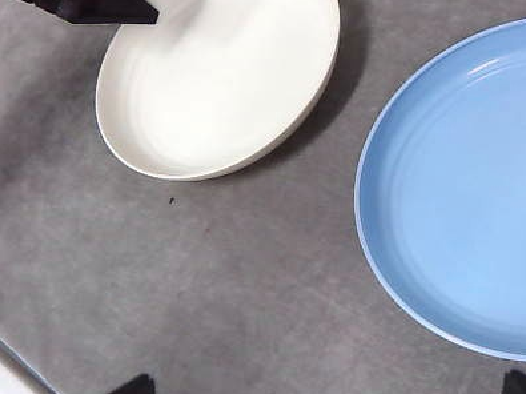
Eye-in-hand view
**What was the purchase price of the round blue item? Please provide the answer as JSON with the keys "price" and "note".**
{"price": null, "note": "The purchase price cannot be determined from the photo."}

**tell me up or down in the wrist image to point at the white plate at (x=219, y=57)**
up

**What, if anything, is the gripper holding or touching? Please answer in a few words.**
Apparently a white dish.

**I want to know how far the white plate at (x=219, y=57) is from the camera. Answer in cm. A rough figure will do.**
46

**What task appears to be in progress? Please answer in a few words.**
Apparently moving dishes.

